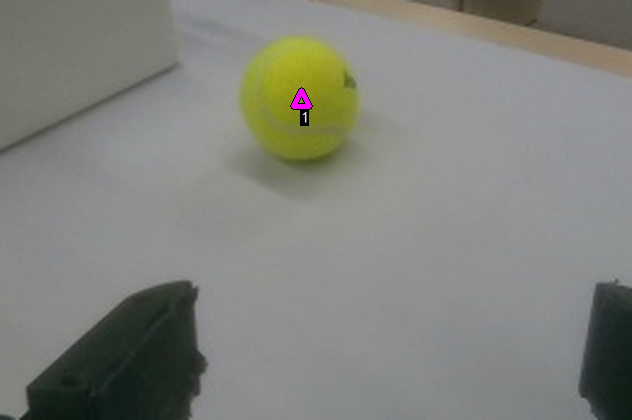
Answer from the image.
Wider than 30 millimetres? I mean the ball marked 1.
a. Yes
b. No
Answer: a.
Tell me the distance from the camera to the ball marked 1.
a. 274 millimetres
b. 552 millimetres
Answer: a.
